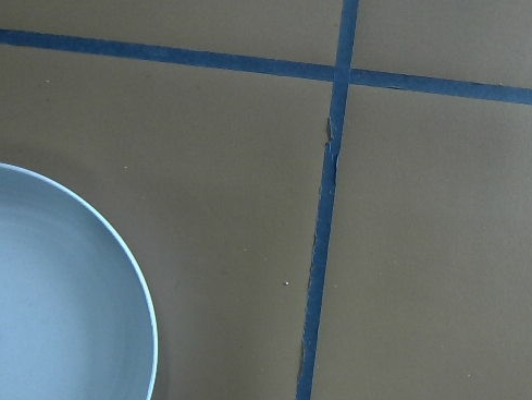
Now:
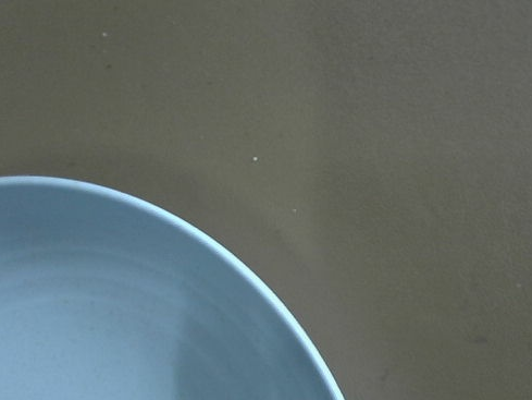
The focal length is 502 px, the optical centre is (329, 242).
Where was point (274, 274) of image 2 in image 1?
[127, 228]
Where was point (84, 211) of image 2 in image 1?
[28, 183]
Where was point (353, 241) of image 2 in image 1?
[169, 217]
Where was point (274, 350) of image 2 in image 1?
[120, 265]
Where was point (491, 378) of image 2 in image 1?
[226, 291]
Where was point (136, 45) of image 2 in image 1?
[64, 92]
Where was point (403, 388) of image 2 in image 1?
[184, 291]
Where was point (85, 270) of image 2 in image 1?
[24, 212]
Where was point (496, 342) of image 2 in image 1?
[231, 275]
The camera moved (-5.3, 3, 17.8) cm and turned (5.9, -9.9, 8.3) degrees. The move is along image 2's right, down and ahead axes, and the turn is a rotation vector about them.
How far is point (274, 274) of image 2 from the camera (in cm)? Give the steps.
In image 1: (127, 228)
Lens distortion: small
With the camera's turn undone = (127, 228) rotated by (-5.9, 9.9, -8.3) degrees = (225, 301)
Disparity in x = 225 - 274 = -49 px
Pixels from centre = 225 - 329 = -104 px
Depth = (focal length × move right - pixels from centre × move ahead) / disparity = (502 × (-5.3) - (-104) × 17.8) / (-49) = (-2660.6 - (-1851.2)) / (-49) = -809.4 / (-49) = 16.5 cm
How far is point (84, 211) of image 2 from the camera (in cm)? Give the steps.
In image 1: (28, 183)
Lens distortion: small
With the camera's turn undone = (28, 183) rotated by (-5.9, 9.9, -8.3) degrees = (135, 272)
Disparity in y = 272 - 211 = 61 px
Pixels from centre = 272 - 242 = 30 px
Depth = (focal length × move down - pixels from centre × move ahead) / disparity = (502 × 3 - 30 × 17.8) / 61 = (1506 - 534) / 61 = 972 / 61 = 15.9 cm
